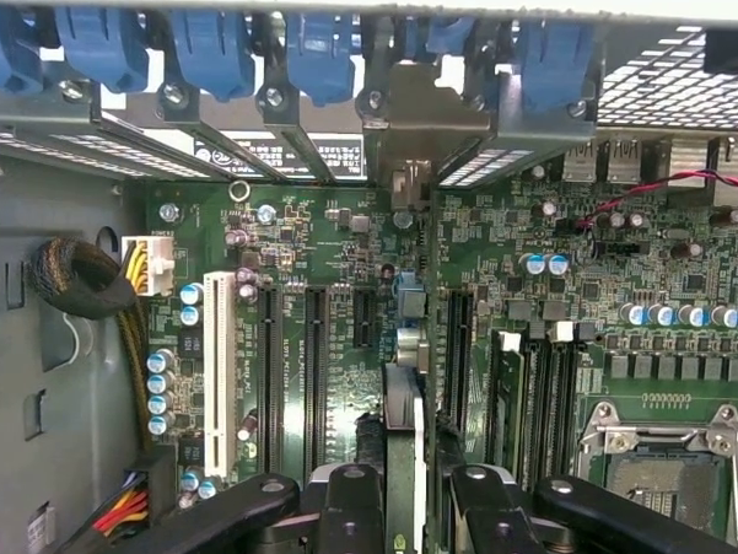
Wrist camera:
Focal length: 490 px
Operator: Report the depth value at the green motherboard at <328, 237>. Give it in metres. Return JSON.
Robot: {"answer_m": 0.208}
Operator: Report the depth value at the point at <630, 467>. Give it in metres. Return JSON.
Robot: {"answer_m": 0.213}
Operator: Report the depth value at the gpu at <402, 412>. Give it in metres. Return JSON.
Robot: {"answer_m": 0.140}
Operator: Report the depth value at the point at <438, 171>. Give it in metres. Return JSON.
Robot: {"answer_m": 0.164}
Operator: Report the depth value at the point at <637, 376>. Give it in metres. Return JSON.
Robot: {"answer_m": 0.210}
